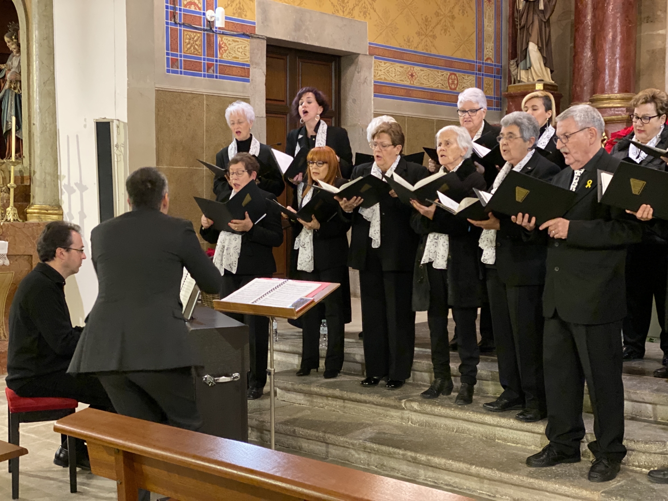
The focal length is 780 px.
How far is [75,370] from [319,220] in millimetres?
2078

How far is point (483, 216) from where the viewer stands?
148 inches

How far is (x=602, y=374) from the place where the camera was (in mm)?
3342

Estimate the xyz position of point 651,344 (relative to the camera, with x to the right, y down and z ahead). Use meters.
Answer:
(2.20, 0.65, 5.38)

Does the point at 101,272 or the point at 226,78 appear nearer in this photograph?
the point at 101,272

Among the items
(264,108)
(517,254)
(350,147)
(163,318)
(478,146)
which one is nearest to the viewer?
(163,318)

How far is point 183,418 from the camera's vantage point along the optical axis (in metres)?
3.07

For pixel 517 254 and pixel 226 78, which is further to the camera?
pixel 226 78

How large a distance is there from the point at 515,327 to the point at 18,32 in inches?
228

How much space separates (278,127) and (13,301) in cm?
436

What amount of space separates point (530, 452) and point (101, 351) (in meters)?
2.13

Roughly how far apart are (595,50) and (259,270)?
4.99 m

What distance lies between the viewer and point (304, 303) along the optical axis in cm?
343

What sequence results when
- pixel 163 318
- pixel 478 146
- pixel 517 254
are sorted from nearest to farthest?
pixel 163 318 → pixel 517 254 → pixel 478 146

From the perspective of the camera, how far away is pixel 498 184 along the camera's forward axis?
4.02m

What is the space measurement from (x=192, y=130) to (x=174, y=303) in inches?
157

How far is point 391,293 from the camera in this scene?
15.0 ft

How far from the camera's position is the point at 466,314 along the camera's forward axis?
13.8ft

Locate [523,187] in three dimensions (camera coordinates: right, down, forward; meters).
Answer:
(0.80, -0.26, 3.27)

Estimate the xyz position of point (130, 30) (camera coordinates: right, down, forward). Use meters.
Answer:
(-1.65, -1.79, 6.31)

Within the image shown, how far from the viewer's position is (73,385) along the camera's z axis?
12.6 ft

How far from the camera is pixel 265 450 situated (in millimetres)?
2143

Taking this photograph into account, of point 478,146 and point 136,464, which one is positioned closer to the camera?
point 136,464
